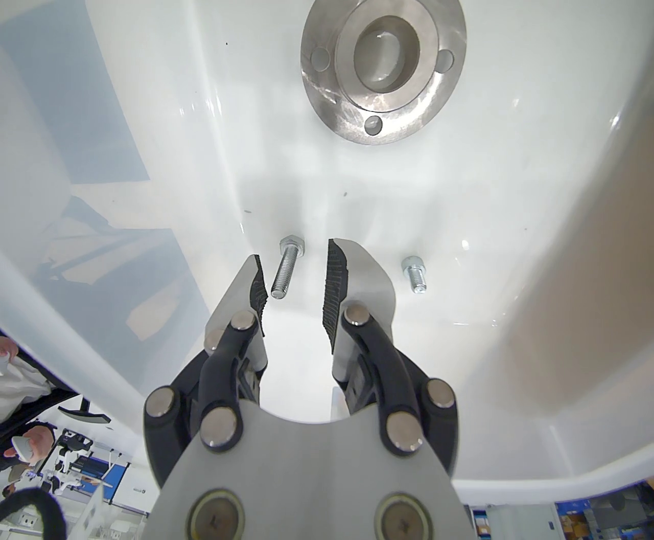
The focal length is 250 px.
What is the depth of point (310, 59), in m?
0.08
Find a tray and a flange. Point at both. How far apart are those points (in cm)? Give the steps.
Tray: pixel (511, 230), depth ≈ 12.1 cm
Flange: pixel (327, 76), depth ≈ 8.3 cm
Gap across the image ≈ 10.9 cm
Depth gap = 12.1 - 8.3 = 3.8 cm
Total distance = √(gap across the image² + depth gap²) = √(10.9² + 3.8²) = 11.5 cm
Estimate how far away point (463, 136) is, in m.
0.10
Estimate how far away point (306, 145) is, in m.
0.11
